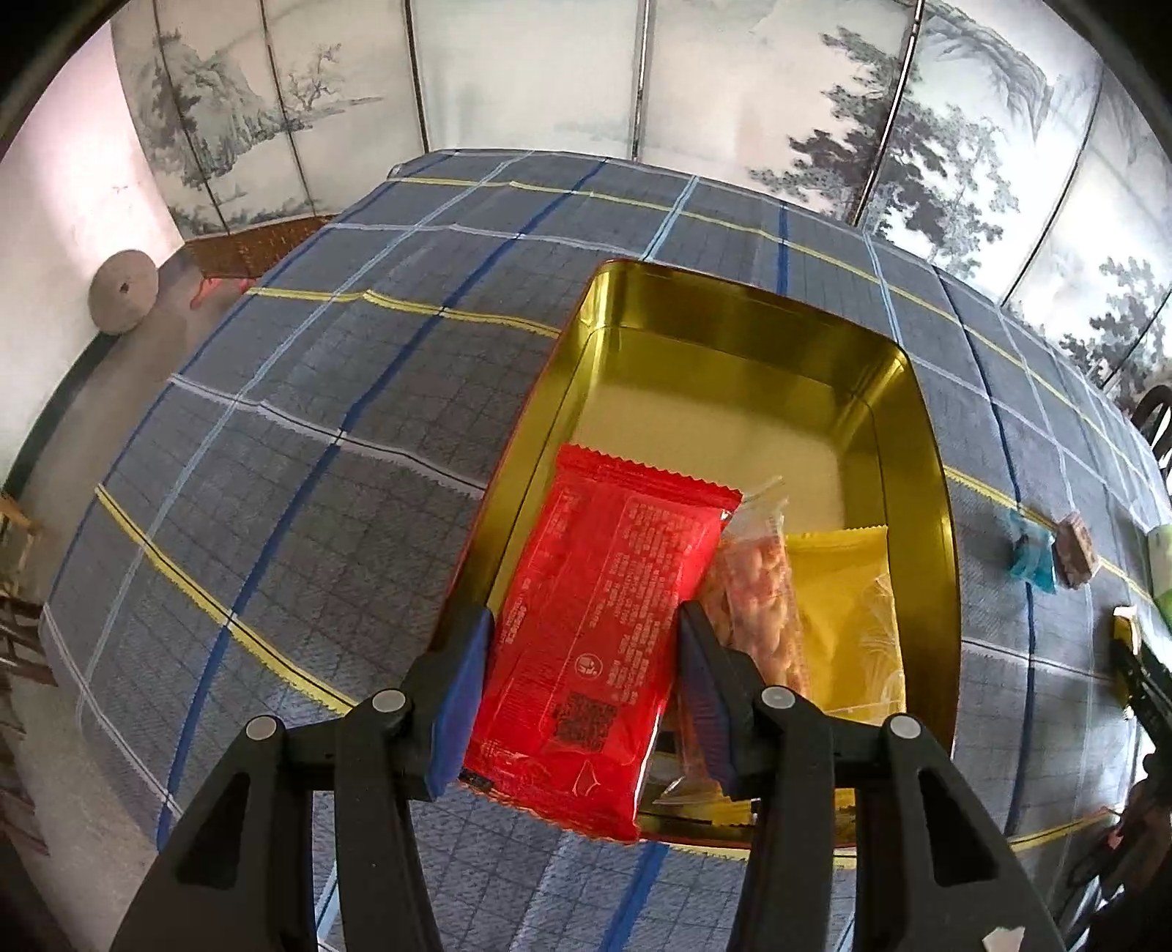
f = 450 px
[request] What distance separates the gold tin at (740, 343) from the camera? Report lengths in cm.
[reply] 23.2 centimeters
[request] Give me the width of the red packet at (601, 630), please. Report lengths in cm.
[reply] 4.6 centimeters
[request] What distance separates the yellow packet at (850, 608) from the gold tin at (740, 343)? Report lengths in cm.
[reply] 16.1 centimeters
